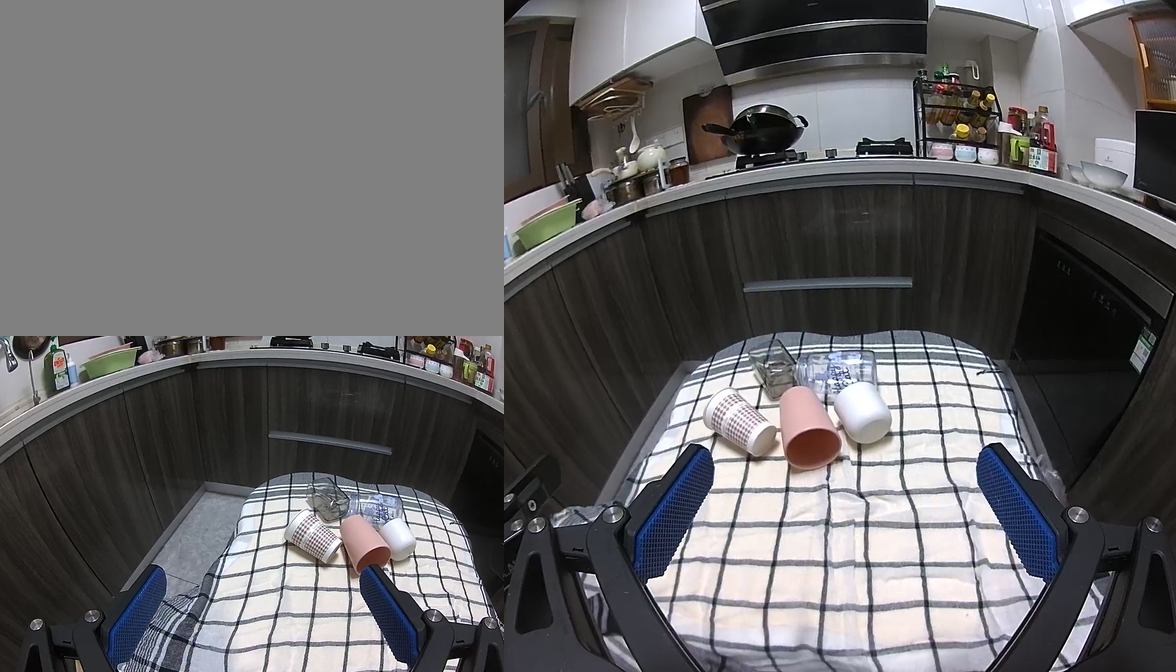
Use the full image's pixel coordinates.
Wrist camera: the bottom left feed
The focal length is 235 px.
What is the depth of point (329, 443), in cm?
101.9
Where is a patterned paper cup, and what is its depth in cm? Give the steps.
Location: (312, 534)
Edge pixels: (292, 519), (336, 552)
Size in the image = √((336 − 292)² + (552 − 519)²) = 55 px
Physical size ≈ 9.7 cm
Depth = focal length × physical size / size in the image = 235 × 9.7 / 55 = 41.4 cm
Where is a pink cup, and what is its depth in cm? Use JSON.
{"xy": [365, 542], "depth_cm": 36.9}
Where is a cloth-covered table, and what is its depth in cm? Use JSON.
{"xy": [304, 622], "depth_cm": 32.2}
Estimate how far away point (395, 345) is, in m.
1.046
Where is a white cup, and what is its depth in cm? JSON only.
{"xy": [398, 538], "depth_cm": 38.4}
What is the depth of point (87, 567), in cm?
59.3
